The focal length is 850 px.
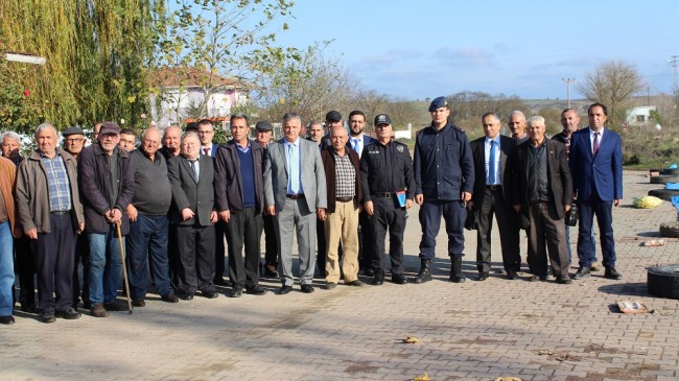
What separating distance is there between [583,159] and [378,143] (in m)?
2.62

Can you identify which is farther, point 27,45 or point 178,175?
point 27,45

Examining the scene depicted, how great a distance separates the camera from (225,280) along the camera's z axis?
37.9 ft

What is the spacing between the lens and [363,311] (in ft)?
30.3

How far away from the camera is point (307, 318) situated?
8.95 meters

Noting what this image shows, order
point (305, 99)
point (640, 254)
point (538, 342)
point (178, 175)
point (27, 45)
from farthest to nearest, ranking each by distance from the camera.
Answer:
point (305, 99)
point (27, 45)
point (640, 254)
point (178, 175)
point (538, 342)

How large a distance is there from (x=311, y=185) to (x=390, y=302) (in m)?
1.88

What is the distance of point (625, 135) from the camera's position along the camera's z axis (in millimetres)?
42438

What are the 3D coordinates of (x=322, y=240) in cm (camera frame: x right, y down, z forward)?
(-24, 69, 1167)

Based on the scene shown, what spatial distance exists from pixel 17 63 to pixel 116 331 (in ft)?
26.4

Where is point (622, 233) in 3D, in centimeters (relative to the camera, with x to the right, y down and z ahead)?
(516, 78, 1552)

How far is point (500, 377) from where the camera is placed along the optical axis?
21.1 feet

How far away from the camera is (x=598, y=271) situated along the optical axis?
36.9 ft

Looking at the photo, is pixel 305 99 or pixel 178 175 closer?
pixel 178 175

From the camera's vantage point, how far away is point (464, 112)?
72.4m

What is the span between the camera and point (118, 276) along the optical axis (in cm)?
970

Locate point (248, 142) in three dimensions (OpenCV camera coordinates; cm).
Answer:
(-116, -61, 1073)

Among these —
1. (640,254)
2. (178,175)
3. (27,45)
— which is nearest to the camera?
(178,175)

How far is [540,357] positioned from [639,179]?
26.3m

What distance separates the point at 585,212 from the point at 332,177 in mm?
3270

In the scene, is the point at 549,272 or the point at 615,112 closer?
the point at 549,272

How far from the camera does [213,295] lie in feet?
34.1

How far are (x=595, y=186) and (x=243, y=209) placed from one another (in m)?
4.43
